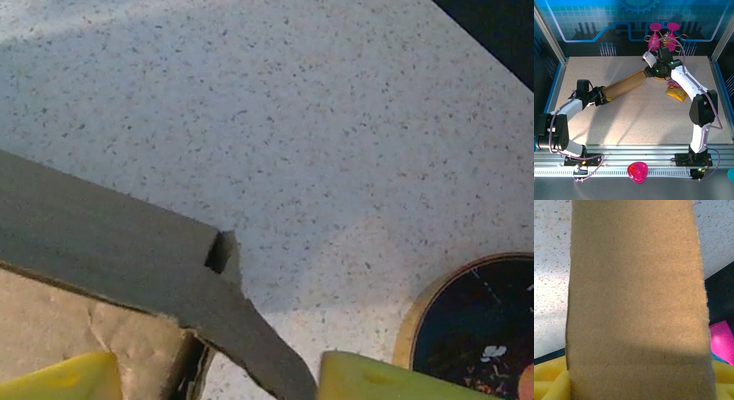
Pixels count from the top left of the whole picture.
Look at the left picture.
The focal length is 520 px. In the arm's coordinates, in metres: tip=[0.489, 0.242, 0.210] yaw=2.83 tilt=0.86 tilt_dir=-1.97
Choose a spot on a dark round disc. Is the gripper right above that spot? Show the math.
Dark round disc: pixel (519, 333)
Going straight down, the gripper lands at: (178, 396)
Gap right in the image ~ 0.183 m
Gap up in the image ~ 0.031 m
Image right, in the arm's axes = (cos(yaw), sin(yaw)) = (cos(2.83), sin(2.83)) = (-0.952, 0.307)
Image up, in the arm's axes = (-sin(yaw), cos(yaw)) = (-0.307, -0.952)
Move = gap right * image right + gap up * image up = 0.183 * (-0.952, 0.307) + 0.031 * (-0.307, -0.952) = (-0.184, 0.027) m
Target = tip + move = (0.489, 0.242) + (-0.184, 0.027) = (0.305, 0.269) m
Length of the move = sqrt((-0.184)**2 + 0.027**2) = 0.186 m
Lined up (within 0.02 m)? 0.186 >= 0.02, so no
